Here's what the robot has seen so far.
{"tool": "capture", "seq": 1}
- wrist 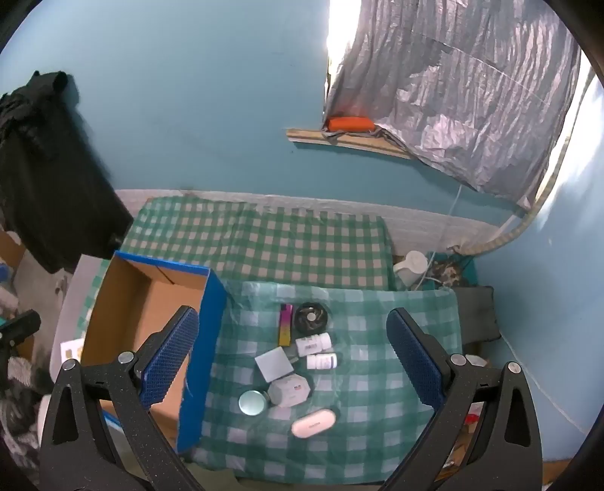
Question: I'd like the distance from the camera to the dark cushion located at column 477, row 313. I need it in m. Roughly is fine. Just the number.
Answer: 0.87

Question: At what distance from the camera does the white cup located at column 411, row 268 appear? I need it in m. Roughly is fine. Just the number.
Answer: 0.95

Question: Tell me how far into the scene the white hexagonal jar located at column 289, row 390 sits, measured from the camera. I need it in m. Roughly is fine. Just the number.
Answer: 0.32

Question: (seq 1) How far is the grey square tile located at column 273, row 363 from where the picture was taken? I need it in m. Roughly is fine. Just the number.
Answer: 0.35

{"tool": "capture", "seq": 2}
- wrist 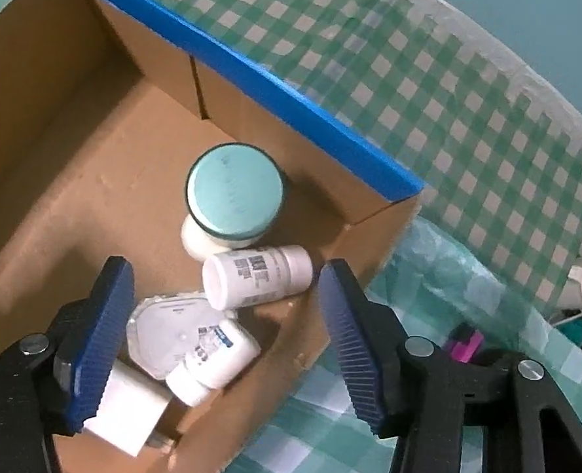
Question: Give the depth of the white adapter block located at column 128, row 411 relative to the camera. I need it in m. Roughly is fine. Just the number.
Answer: 0.21

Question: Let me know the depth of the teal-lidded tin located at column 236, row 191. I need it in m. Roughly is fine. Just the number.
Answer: 0.17

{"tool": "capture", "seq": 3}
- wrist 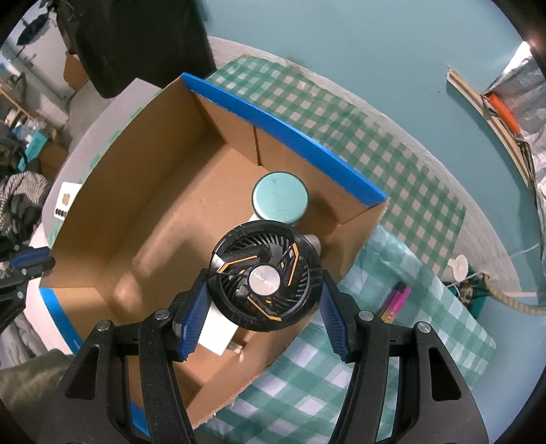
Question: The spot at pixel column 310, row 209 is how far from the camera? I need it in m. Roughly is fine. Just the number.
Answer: 0.24

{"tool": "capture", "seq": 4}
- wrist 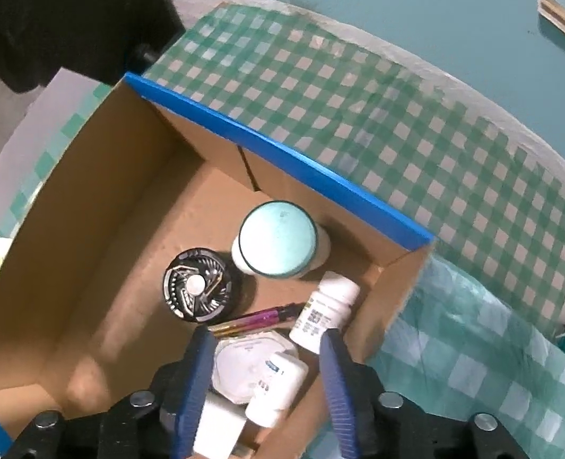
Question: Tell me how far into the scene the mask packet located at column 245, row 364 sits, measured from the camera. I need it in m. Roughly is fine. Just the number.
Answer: 0.22

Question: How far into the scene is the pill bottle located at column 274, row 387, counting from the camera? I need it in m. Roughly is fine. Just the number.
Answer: 0.19

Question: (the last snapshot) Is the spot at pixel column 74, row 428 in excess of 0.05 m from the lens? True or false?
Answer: True

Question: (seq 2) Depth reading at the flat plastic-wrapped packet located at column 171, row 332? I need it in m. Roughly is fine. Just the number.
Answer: 0.22

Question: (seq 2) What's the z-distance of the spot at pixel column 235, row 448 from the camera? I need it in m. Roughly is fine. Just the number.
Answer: 0.14

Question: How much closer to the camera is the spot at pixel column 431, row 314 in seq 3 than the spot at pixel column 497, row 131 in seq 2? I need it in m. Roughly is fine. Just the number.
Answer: 0.45

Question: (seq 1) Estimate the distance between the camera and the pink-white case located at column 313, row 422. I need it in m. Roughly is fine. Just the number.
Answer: 0.29

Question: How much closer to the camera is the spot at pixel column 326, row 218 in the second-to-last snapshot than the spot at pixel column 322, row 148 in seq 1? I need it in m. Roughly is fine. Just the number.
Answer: 0.49

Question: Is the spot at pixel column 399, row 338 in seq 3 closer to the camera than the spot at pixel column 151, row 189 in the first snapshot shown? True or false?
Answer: True

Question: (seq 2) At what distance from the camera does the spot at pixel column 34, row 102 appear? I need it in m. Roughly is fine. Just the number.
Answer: 0.22

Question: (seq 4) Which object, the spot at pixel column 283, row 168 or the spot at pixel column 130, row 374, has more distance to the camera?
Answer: spot at pixel column 130, row 374

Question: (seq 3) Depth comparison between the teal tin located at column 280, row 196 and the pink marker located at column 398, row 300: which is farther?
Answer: pink marker

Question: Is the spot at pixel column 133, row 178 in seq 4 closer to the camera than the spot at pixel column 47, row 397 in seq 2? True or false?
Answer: False

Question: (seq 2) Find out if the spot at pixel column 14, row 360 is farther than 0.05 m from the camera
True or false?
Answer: True

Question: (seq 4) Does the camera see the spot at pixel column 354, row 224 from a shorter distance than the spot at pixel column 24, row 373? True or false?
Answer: True

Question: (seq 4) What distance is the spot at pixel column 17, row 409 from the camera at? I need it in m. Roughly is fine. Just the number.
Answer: 0.19

